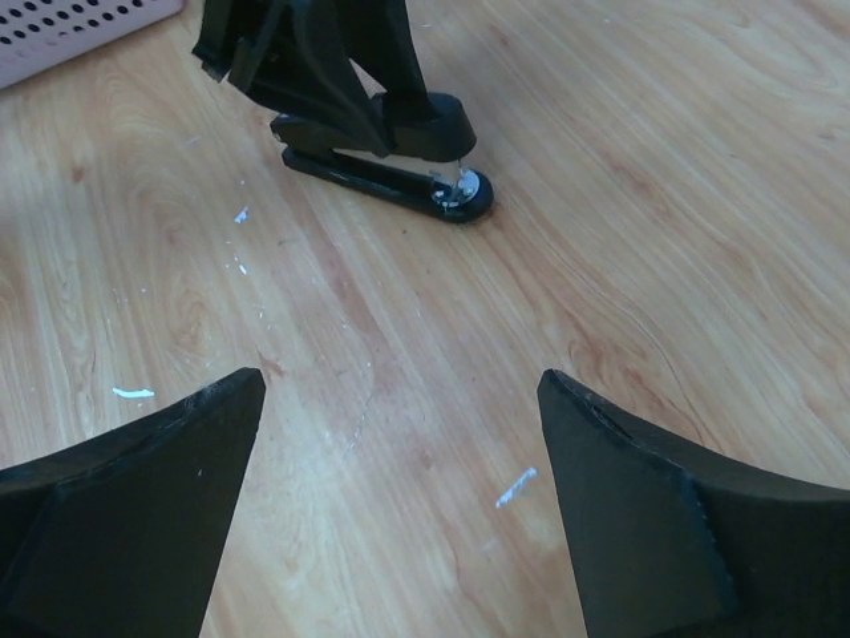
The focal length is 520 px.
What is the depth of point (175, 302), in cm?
35.0
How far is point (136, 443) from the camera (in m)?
0.091
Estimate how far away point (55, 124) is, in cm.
45.1
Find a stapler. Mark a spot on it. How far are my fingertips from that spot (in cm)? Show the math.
Where the fingertips would meet: pixel (398, 383), depth ≈ 14.9 cm
Stapler: pixel (364, 145), depth ≈ 27.4 cm
Ahead = object depth − fingertip depth = 27.4 − 14.9 = 12.5 cm
Right of the fingertips ≈ -2.4 cm
Down from the fingertips ≈ -11.0 cm
Distance = √(ahead² + right² + down²) = √(12.5² + (-2.4)² + (-11.0)²) = 16.8 cm
